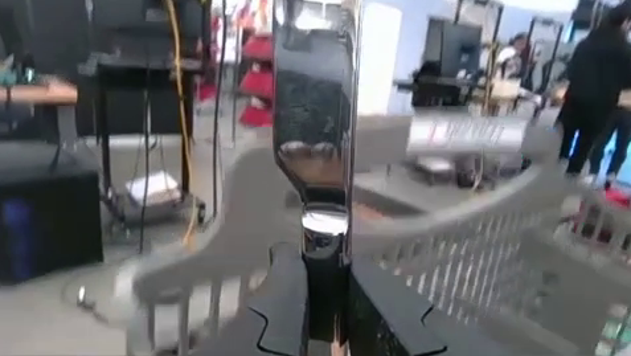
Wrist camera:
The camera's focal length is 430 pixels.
Q: In this picture, how far from the camera is the spot at (52,237)? Reply in plain English.
A: Maybe 1.9m.
Q: Find the depth of the spot at (495,84). Reply in plain English.
A: 4.0m from the camera.
Q: Which is closer: the spot at (62,350), the spot at (420,282)? Reply in plain English.
A: That's the spot at (420,282).
